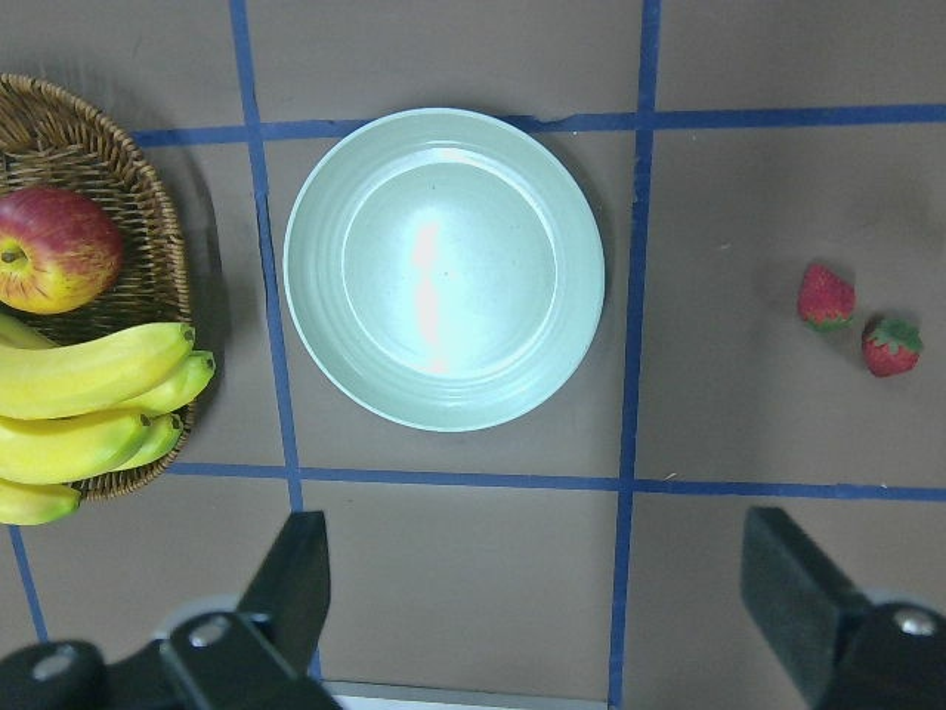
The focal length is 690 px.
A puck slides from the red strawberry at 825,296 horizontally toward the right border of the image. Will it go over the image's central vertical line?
no
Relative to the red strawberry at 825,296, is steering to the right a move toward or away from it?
toward
